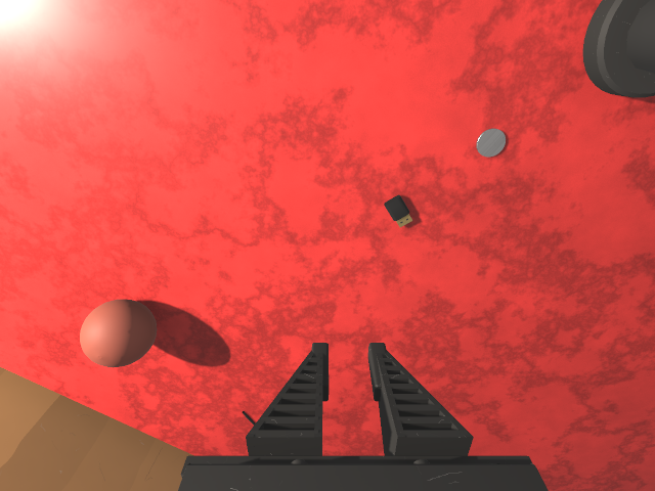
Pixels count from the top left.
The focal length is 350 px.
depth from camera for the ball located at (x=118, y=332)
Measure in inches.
That's 13.9 in.
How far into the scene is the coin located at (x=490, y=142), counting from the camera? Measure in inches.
Depth: 12.1 in.
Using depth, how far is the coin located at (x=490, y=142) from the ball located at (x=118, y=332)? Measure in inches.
Best guess: 15.7 in.
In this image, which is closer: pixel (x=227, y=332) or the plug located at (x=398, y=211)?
The plug located at (x=398, y=211) sits closer.
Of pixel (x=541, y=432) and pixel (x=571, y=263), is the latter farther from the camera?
no
